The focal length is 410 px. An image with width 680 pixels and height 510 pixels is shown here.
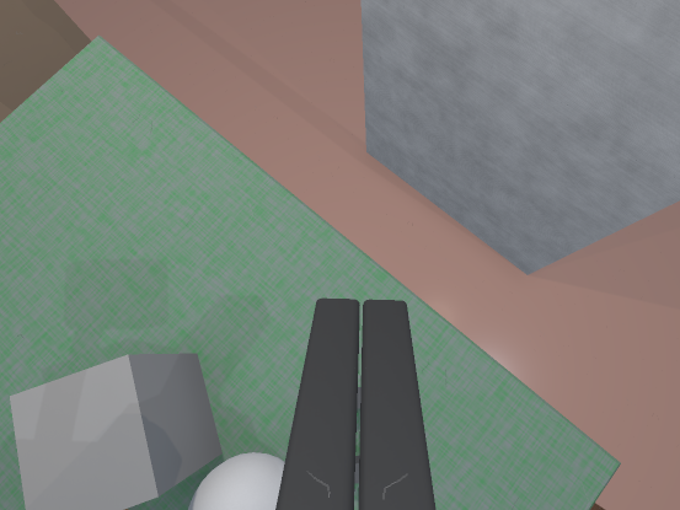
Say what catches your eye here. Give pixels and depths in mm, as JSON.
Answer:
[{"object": "block", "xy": [111, 438], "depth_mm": 202}, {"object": "ball", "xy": [235, 505], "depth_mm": 209}]

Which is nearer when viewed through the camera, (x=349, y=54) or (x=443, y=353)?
(x=443, y=353)

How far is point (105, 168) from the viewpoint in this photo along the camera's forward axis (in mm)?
329

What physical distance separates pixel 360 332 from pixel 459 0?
451 mm

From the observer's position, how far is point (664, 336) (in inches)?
37.54

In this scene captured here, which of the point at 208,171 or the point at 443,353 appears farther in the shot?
the point at 208,171

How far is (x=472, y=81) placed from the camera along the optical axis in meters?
0.602

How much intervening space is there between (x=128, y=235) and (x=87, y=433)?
0.155 metres

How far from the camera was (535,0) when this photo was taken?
0.432m

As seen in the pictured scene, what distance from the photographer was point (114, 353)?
0.295m

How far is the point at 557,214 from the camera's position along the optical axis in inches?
28.07

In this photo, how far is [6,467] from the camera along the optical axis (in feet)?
0.931

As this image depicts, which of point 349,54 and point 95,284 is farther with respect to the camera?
point 349,54

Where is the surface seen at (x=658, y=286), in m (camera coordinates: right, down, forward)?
(0.792, 0.080, 0.980)

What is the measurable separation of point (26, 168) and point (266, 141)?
85.9 cm

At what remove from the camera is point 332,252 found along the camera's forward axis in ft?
0.982

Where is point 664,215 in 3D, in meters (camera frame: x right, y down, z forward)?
(0.839, -0.101, 1.019)

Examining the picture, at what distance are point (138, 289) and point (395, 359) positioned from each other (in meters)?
0.257
